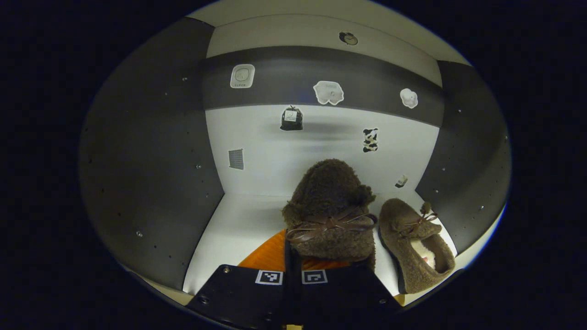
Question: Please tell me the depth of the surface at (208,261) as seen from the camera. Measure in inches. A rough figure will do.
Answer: approximately 6 inches

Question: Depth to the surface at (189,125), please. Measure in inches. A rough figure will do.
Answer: approximately 7 inches

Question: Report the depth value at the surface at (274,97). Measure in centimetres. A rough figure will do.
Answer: approximately 23 centimetres

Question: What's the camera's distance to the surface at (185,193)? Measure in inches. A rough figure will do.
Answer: approximately 7 inches

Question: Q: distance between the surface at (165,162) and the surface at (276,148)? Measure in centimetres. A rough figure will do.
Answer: approximately 20 centimetres

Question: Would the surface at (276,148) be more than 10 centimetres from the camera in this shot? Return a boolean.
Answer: true

